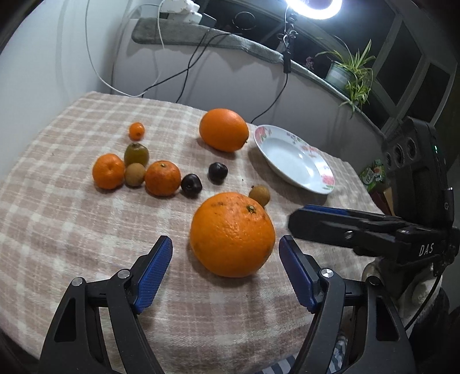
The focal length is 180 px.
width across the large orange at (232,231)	7 centimetres
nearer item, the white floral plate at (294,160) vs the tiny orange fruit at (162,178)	the tiny orange fruit
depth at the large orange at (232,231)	12 centimetres
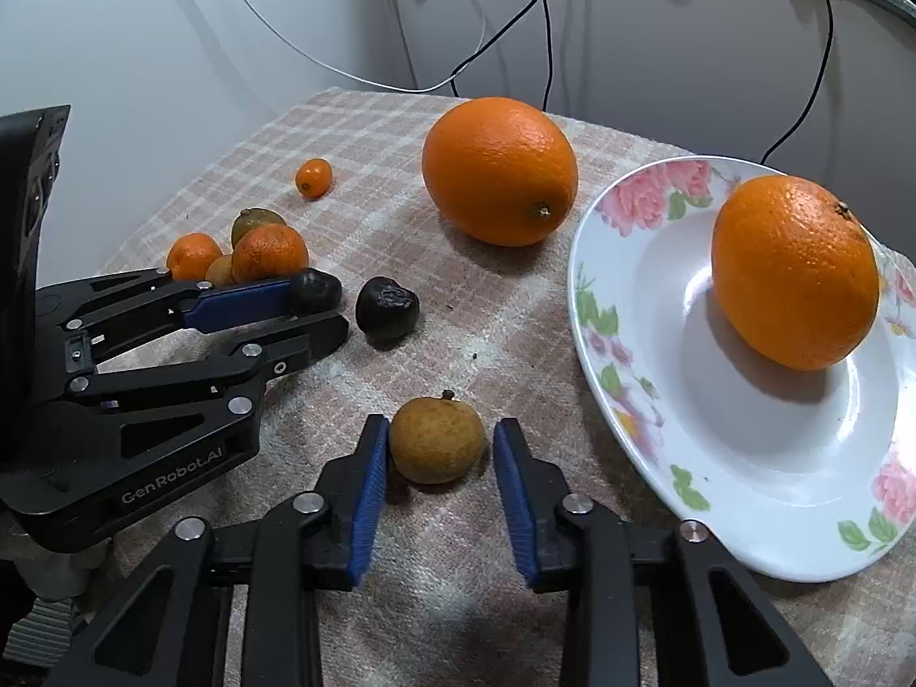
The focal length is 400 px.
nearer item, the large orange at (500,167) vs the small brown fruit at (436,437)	the small brown fruit
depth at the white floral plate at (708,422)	11 centimetres
